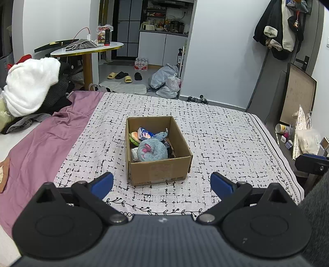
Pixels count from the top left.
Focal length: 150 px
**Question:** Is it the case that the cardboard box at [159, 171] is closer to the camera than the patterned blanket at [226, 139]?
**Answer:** yes

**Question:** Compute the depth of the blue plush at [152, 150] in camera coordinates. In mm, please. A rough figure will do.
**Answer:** 407 millimeters

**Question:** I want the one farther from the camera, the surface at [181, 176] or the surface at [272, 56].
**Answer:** the surface at [272, 56]

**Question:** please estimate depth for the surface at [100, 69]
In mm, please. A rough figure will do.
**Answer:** 2483 millimeters

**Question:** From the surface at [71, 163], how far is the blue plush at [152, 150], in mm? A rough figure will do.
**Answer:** 274 millimeters

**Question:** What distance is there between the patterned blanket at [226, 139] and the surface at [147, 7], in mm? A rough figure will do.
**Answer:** 3117 millimeters

